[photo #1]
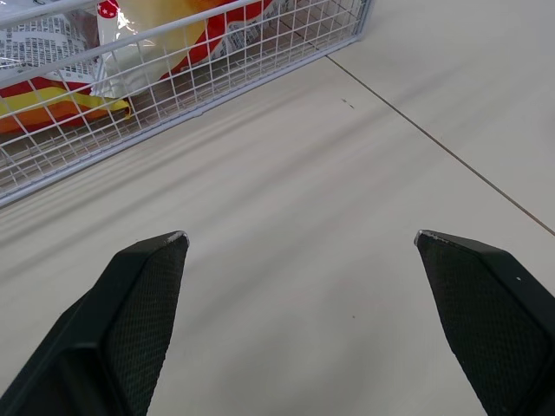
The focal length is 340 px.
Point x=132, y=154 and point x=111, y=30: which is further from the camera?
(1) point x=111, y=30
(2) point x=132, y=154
(2) point x=132, y=154

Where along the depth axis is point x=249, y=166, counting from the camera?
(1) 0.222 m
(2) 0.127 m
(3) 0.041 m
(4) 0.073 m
(1) 0.222 m

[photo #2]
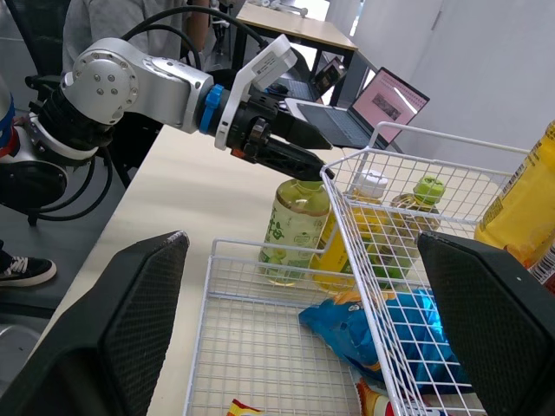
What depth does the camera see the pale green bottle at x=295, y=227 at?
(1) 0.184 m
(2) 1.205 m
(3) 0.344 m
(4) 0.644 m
(3) 0.344 m

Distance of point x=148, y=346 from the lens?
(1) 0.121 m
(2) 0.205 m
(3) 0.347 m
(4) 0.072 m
(4) 0.072 m

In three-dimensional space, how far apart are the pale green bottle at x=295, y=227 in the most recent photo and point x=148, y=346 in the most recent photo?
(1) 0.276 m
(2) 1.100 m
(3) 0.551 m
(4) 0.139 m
(1) 0.276 m

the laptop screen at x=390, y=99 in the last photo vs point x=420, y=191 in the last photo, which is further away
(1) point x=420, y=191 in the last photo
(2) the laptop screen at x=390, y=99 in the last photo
(2) the laptop screen at x=390, y=99 in the last photo

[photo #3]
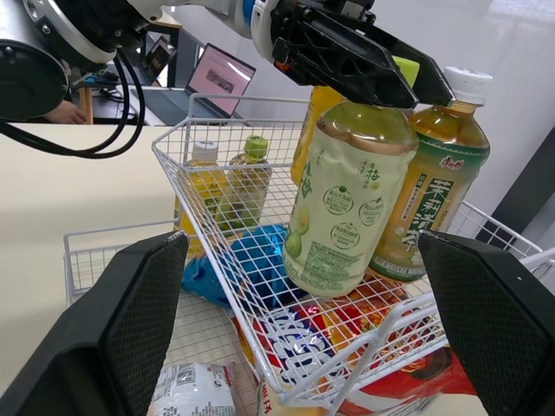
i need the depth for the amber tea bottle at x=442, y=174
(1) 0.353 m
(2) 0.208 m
(2) 0.208 m

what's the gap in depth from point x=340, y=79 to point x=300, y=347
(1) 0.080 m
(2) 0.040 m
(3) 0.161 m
(1) 0.080 m

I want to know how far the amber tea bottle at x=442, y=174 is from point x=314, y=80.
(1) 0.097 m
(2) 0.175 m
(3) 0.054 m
(1) 0.097 m

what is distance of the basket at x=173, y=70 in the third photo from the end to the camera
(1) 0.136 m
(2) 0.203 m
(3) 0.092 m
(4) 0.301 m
(2) 0.203 m

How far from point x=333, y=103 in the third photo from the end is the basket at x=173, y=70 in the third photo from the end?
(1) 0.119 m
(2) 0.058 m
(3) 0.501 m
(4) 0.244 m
(1) 0.119 m

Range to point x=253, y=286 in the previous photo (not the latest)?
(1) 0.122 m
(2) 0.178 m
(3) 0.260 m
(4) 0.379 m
(4) 0.379 m

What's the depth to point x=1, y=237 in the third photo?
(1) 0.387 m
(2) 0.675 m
(1) 0.387 m

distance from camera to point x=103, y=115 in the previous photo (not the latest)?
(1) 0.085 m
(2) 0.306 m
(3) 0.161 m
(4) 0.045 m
(2) 0.306 m

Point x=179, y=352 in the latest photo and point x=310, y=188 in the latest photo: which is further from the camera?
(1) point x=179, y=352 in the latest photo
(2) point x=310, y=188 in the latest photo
(1) point x=179, y=352 in the latest photo

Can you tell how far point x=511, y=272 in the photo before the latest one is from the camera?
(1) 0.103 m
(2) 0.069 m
(2) 0.069 m

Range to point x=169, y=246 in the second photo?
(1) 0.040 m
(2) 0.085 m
(2) 0.085 m

